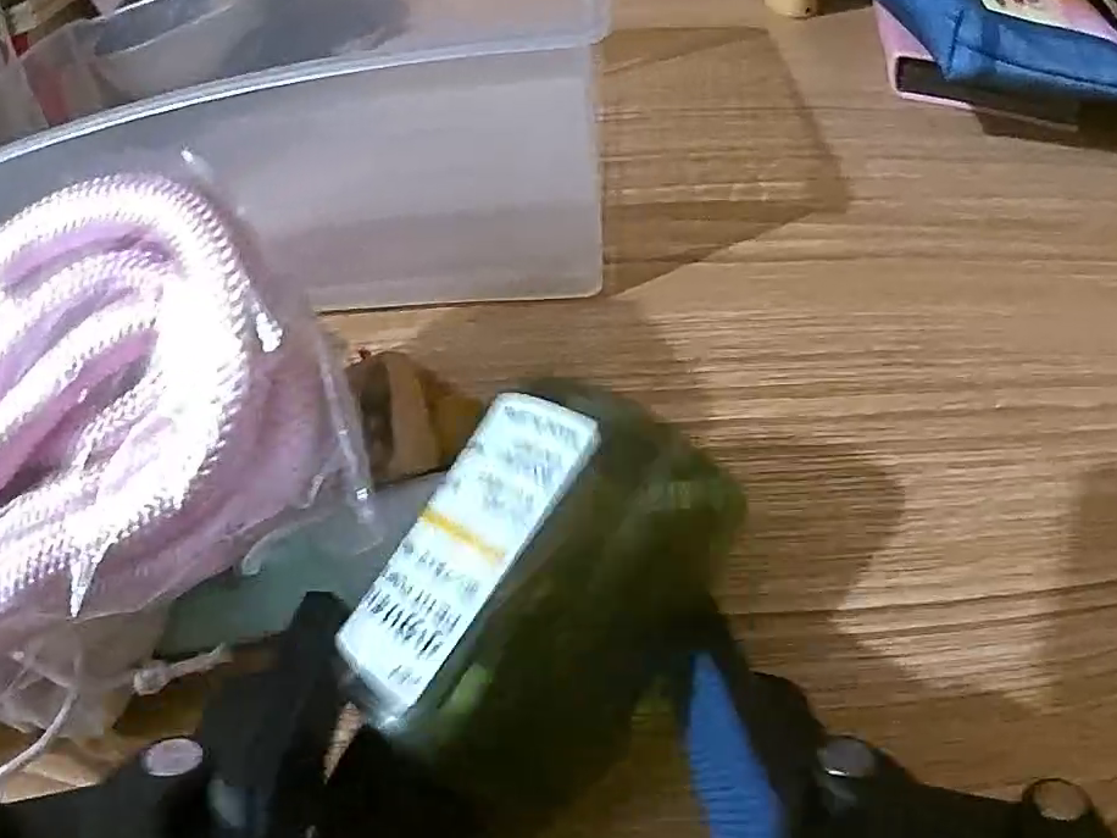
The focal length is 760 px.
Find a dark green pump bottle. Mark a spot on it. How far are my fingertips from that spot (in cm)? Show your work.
Where the fingertips would meet: at (508, 634), depth ≈ 12.9 cm
Dark green pump bottle: at (578, 527), depth ≈ 9.0 cm
Ahead = object depth - fingertip depth = 9.0 - 12.9 = -3.9 cm
Right of the fingertips ≈ 0.8 cm
Down from the fingertips ≈ -2.4 cm
Straight-line distance = √(ahead² + right² + down²) = √((-3.9)² + 0.8² + (-2.4)²) = 4.6 cm
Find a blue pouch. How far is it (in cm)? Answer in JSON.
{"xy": [992, 15], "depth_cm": 17.7}
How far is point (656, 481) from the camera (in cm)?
9.3
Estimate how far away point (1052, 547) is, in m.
0.12
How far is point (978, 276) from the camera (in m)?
0.17
